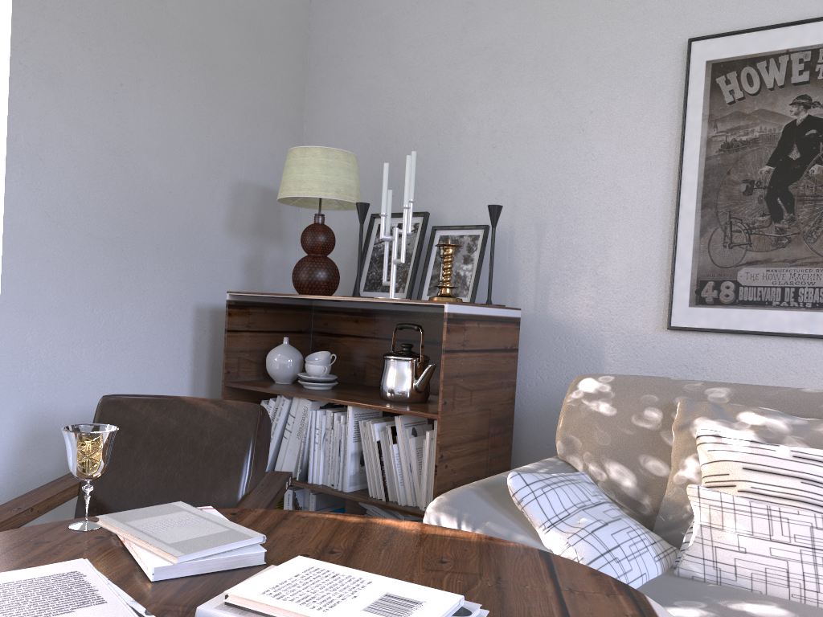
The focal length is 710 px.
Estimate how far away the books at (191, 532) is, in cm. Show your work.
Opposite edges: (98, 517), (265, 541)
Physical size ≈ 23.4 cm
Size in the image = √((265 - 98)² + (541 - 517)²) = 169 px
Distance = focal length × physical size / size in the image = 710 × 23.4 / 169 = 98.3 cm
